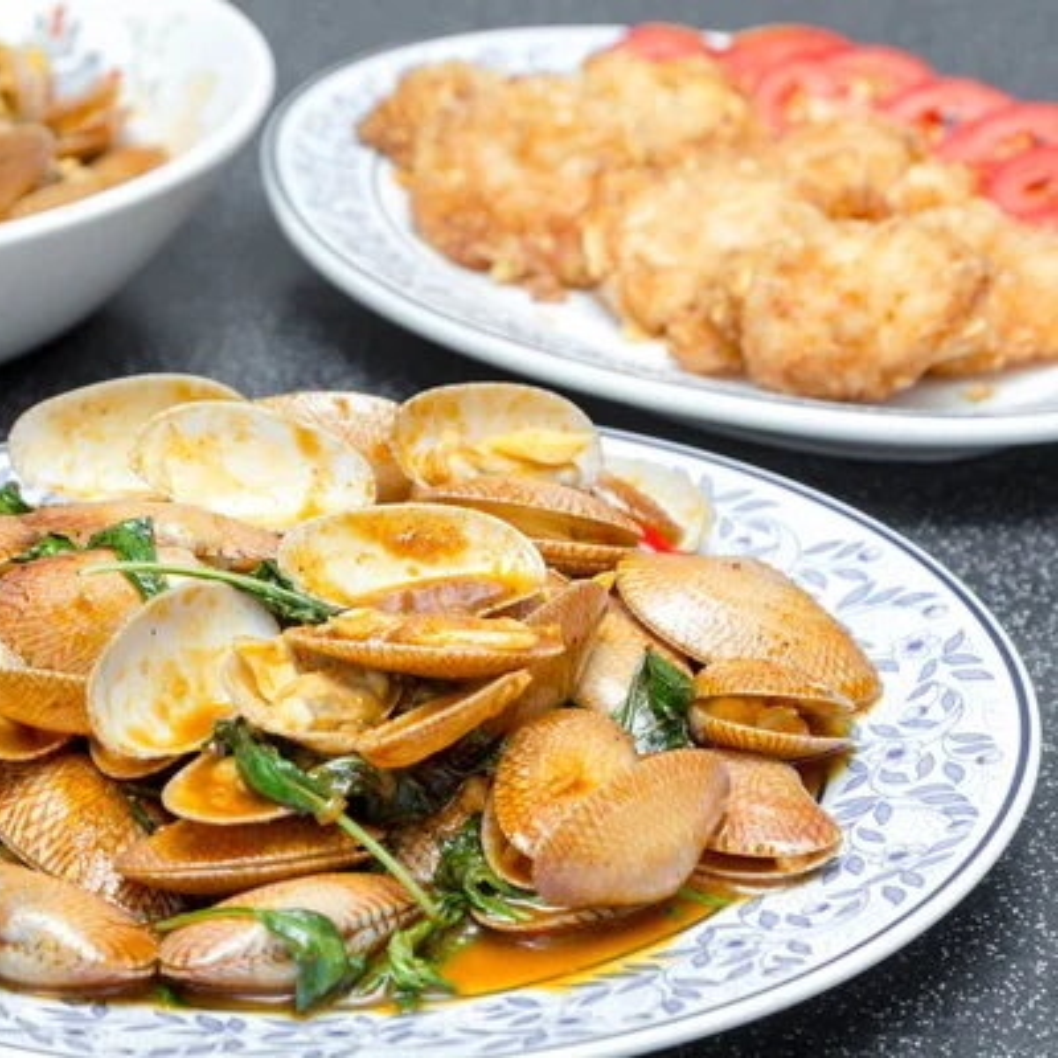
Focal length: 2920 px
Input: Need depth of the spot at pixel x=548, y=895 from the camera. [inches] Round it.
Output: 19 in
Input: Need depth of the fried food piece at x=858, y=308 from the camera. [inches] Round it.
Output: 27 in
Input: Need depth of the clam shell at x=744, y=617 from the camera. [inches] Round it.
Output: 21 in
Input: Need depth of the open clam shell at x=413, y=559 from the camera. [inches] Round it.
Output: 21 in
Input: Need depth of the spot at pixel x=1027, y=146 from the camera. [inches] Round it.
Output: 32 in
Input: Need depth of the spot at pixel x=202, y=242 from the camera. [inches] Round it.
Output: 34 in
